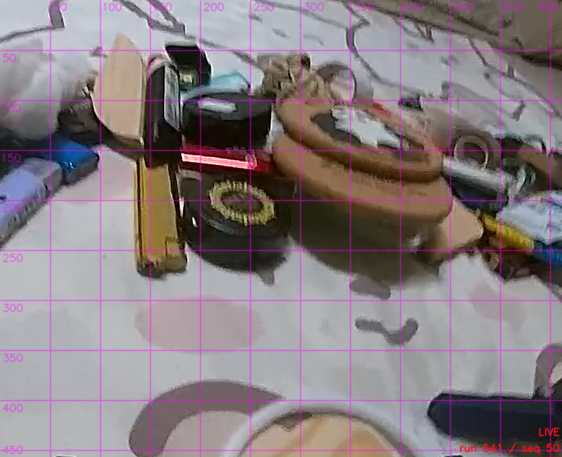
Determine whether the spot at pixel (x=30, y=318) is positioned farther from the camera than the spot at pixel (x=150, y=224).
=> no
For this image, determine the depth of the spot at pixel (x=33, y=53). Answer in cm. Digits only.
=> 21.7
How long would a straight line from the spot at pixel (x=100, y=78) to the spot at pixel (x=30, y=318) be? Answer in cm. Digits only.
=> 17.1
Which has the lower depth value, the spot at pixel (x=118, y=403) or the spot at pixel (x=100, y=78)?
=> spot at pixel (x=118, y=403)
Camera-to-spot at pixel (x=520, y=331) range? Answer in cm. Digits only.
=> 24.2
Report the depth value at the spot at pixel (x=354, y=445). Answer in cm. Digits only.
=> 12.7
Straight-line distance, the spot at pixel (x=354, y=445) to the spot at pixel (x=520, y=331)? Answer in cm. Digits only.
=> 15.8
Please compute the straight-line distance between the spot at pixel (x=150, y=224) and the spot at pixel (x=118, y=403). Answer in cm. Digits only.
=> 8.5
